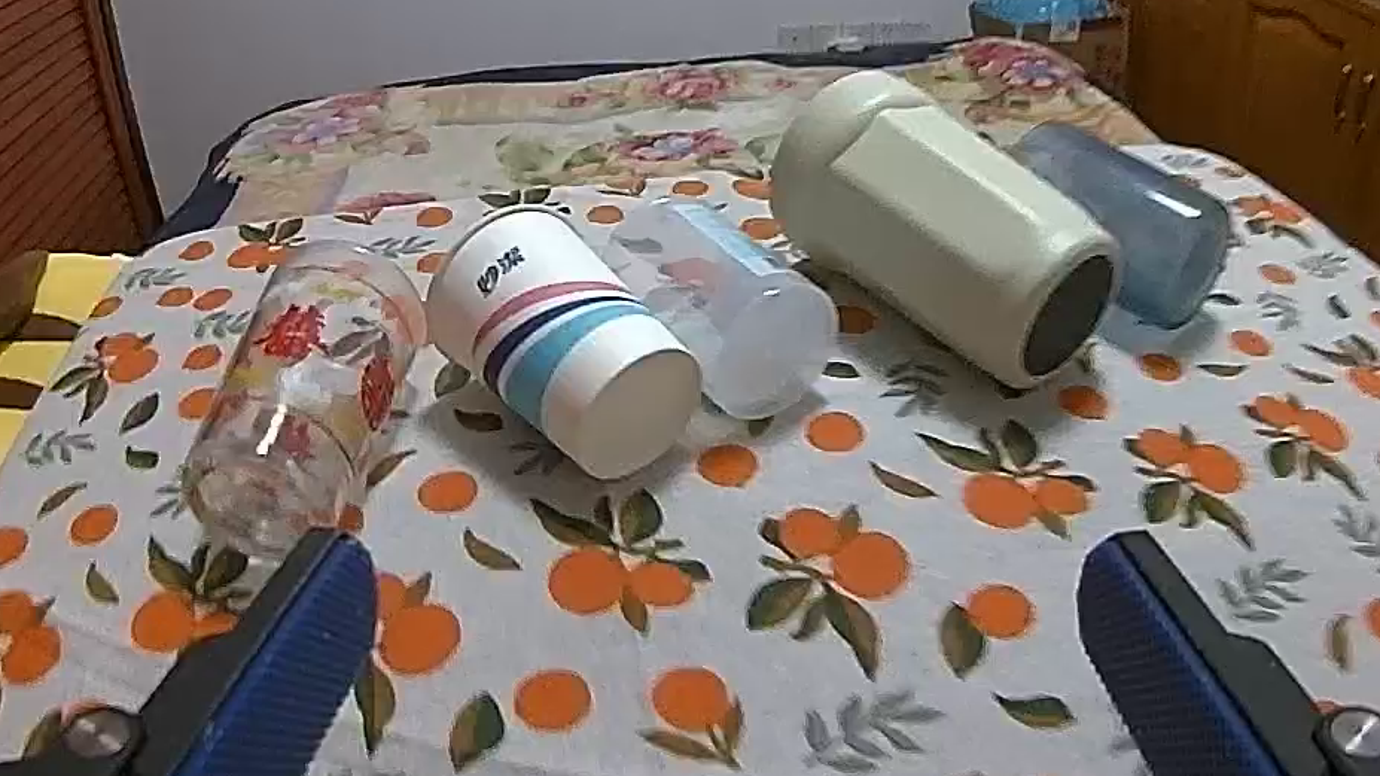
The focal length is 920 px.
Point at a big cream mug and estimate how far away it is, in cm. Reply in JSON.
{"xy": [941, 228], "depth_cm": 33.1}
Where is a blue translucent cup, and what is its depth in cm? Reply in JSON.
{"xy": [1150, 221], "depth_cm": 36.0}
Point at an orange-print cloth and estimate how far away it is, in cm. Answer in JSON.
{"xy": [681, 727], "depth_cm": 21.9}
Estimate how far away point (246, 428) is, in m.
0.243
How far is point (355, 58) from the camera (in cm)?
208.9
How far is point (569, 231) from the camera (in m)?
0.328
